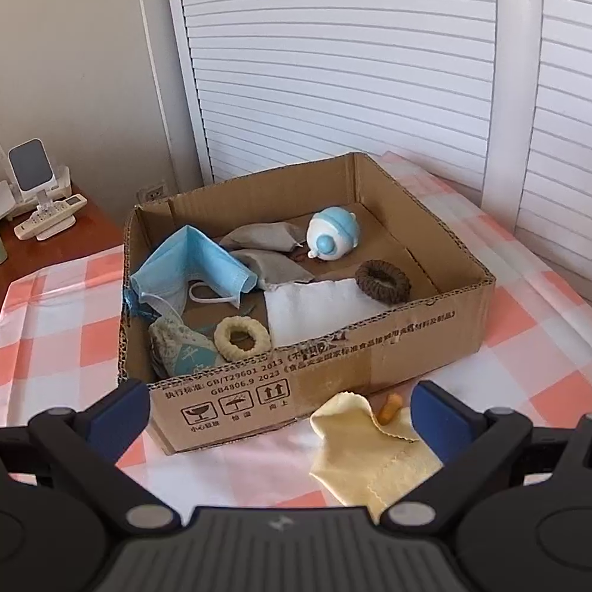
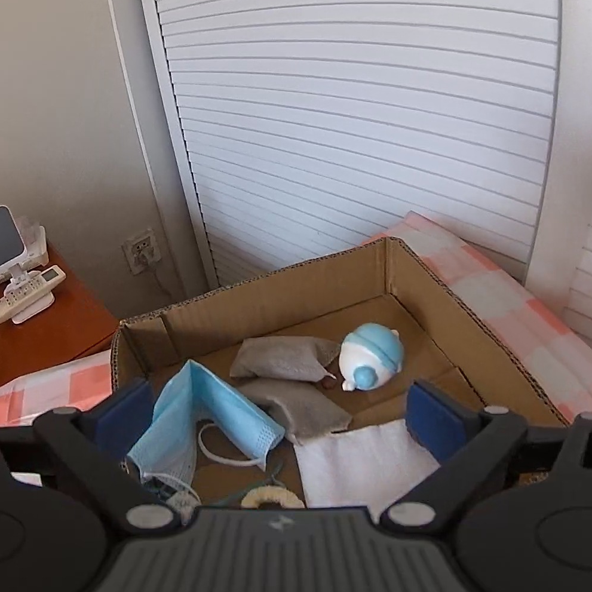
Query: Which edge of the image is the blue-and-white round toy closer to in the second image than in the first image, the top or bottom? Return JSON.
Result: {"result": "bottom"}
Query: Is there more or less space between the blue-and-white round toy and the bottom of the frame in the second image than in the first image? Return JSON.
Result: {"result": "less"}
